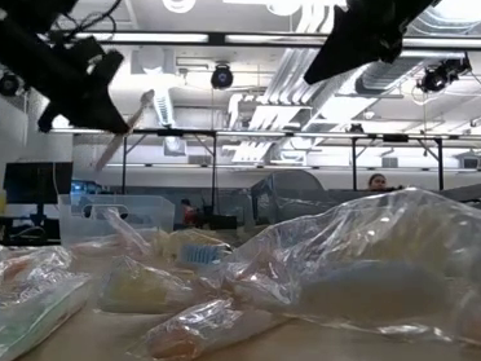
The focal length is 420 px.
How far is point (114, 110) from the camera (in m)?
0.59
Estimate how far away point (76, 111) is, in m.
0.58
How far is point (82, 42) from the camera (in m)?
0.56
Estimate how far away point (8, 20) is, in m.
0.50
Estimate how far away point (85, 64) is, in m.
0.56
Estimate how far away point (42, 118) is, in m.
0.60
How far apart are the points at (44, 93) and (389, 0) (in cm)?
40.6
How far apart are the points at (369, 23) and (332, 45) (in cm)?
4.3
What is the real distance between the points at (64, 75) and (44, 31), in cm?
7.7
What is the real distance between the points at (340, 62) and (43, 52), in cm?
34.9
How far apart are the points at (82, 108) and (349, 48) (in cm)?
35.0
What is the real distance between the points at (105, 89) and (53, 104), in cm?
10.0
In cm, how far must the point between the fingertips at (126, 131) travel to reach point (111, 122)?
3.4
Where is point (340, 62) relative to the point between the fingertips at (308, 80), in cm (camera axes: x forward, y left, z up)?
-3.1, -2.5, 1.0
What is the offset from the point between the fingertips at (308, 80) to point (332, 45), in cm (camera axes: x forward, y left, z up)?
-2.8, -1.8, 2.8
